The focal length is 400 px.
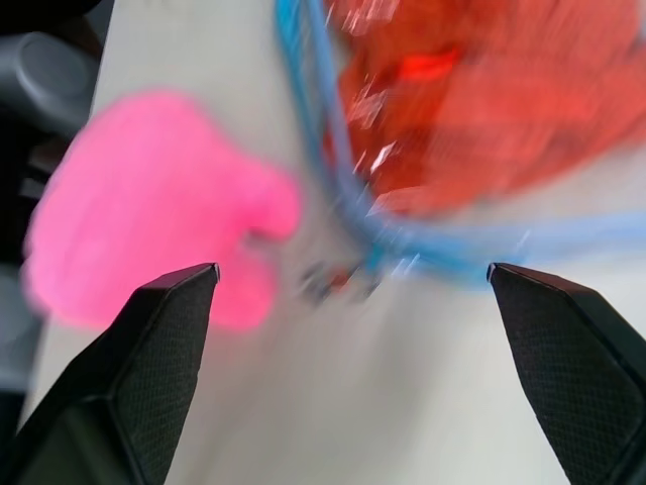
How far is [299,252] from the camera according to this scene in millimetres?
181

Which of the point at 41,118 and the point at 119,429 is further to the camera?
the point at 41,118

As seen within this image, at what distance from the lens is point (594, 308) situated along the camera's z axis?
6.9 centimetres

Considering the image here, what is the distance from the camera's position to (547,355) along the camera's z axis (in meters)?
0.076

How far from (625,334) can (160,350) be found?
2.99 inches

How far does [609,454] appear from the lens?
5.9cm

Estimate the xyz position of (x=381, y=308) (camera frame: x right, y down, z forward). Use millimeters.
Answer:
(26, 28, 167)

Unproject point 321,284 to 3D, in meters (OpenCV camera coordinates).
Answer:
(0.001, 0.019, 0.175)

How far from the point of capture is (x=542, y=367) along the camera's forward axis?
0.078 metres

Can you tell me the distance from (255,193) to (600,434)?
0.435 ft

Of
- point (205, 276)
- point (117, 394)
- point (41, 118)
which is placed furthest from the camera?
point (41, 118)

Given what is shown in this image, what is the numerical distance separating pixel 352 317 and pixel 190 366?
96 mm

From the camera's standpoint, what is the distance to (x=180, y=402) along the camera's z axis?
75mm

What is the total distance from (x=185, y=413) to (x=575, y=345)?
73mm

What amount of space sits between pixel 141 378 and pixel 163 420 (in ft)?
0.037

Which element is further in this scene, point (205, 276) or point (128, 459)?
point (205, 276)

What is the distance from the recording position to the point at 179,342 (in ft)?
0.249

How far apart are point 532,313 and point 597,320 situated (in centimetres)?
1.7

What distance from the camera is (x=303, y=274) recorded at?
0.581 ft

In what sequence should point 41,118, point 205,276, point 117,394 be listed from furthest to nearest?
point 41,118
point 205,276
point 117,394

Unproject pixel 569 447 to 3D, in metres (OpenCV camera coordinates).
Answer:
(0.043, 0.035, 0.068)

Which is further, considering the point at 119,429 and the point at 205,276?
the point at 205,276

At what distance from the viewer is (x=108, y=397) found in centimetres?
5.4
